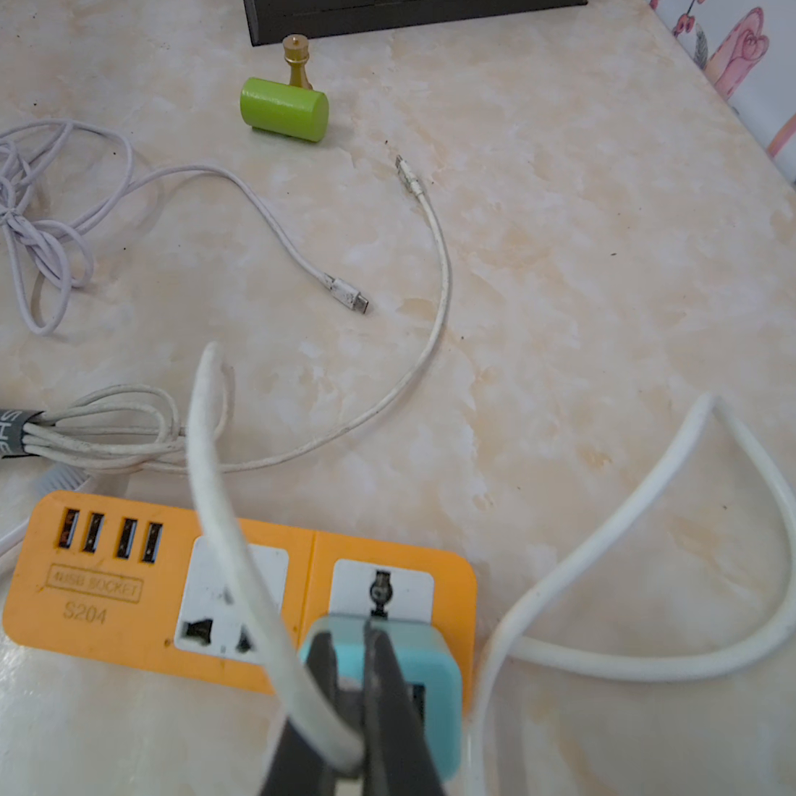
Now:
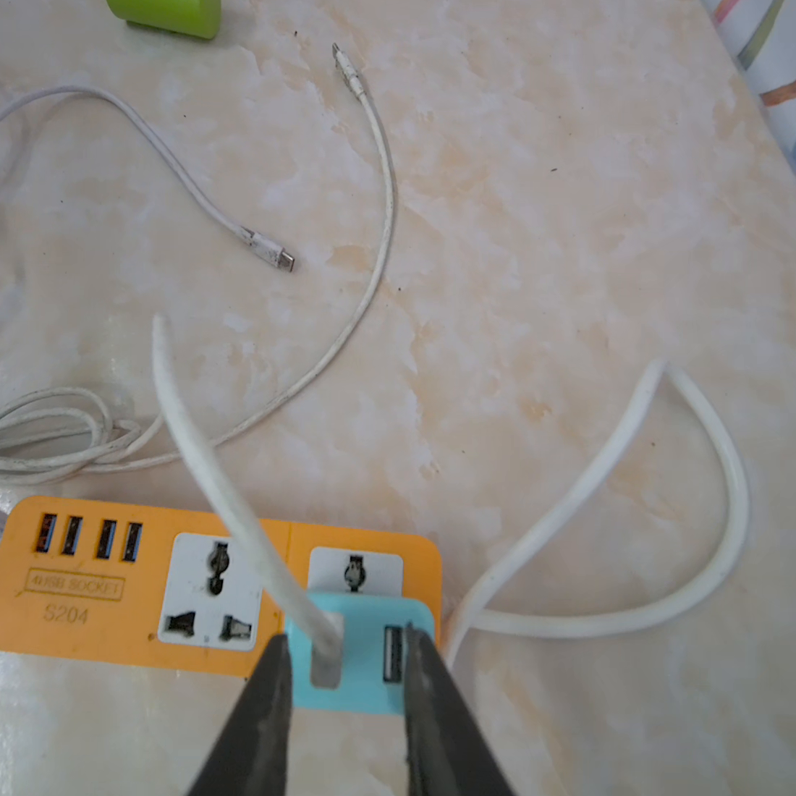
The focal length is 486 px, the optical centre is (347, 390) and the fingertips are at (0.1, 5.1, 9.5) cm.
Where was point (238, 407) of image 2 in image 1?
[303, 421]
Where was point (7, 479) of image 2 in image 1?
[76, 460]
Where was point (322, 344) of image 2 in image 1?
[386, 376]
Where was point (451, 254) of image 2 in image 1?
[513, 314]
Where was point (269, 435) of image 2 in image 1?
[328, 449]
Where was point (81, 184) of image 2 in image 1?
[197, 234]
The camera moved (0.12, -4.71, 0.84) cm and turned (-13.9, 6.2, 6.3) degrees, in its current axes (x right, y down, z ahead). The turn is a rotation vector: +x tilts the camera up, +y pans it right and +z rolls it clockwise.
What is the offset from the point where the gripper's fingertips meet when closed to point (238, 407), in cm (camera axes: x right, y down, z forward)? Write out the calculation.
Match in image 1: (303, 421)
Lens distortion: small
With the camera's turn undone = (303, 421) rotated by (13.9, -6.2, -6.3) degrees = (245, 310)
Disparity in y = 310 - 407 = -97 px
Pixels from centre = 310 - 390 = -80 px
Depth = (focal length · move down - pixels from centre · move ahead) / disparity = (486 · (-4.71) - (-80) · 0.84) / (-97) = (-2289.06 - (-67.2)) / (-97) = -2221.86 / (-97) = 22.9 cm
Right of the camera = (x - centre x) · depth / focal length = (238 - 347) · 22.9 / 486 = -5.1 cm
Down from the camera = (y - centre y) · depth / focal length = (407 - 390) · 22.9 / 486 = 0.8 cm
Offset = (right, down, depth) - fingertips = (-5.1, 0.8, 22.9) - (0.1, 5.1, 9.5) = (-5.2, -4.3, 13.4) cm
If I closed now, would that point be between the fingertips? no
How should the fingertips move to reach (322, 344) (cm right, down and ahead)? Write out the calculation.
Match in image 1: (386, 376)
Lens distortion: small
With the camera's turn undone = (386, 376) rotated by (13.9, -6.2, -6.3) degrees = (325, 254)
Disparity in y = 254 - 344 = -90 px
Pixels from centre = 254 - 390 = -136 px
Depth = (focal length · move down - pixels from centre · move ahead) / disparity = (486 · (-4.71) - (-136) · 0.84) / (-90) = (-2289.06 - (-114.24)) / (-90) = -2174.82 / (-90) = 24.2 cm
Right of the camera ≈ -1.2 cm
Down from the camera ≈ -2.1 cm
Offset = (right, down, depth) - fingertips = (-1.2, -2.1, 24.2) - (0.1, 5.1, 9.5) = (-1.3, -7.2, 14.7) cm
If I closed now, would that point be between the fingertips? no
